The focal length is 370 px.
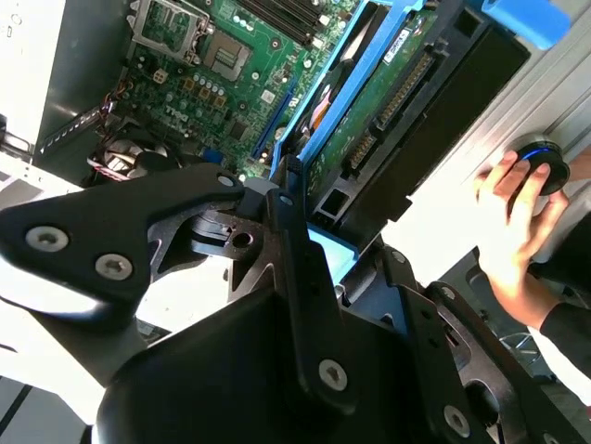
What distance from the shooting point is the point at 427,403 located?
72 mm

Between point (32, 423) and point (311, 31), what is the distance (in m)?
1.246

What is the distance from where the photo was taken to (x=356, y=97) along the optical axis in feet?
0.452

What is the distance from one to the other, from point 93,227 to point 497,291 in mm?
655

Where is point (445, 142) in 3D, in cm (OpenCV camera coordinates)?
(4.7, -2.5, 11.5)

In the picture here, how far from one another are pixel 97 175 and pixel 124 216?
26.2cm

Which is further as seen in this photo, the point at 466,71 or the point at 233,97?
the point at 233,97

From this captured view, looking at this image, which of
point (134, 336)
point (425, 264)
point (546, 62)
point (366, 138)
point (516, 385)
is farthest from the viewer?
point (425, 264)

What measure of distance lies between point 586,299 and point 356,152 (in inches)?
37.09

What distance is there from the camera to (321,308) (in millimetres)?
80

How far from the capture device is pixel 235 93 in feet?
1.321

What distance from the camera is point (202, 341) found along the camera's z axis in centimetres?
6.8

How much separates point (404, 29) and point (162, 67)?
334 mm

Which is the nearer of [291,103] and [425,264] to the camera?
[291,103]

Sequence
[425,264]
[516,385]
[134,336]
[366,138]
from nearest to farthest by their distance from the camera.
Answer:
[134,336] → [516,385] → [366,138] → [425,264]

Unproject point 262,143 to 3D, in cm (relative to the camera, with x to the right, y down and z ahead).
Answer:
(-3.9, -9.2, 43.1)

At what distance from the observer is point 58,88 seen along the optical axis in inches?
11.14

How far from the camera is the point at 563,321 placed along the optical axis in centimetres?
64.1

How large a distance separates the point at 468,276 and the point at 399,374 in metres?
0.746

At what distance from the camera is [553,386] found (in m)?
1.541

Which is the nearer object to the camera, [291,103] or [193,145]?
[291,103]

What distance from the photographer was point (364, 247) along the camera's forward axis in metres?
0.135

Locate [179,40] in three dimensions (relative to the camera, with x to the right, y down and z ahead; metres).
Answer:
(-0.118, -0.185, 0.369)
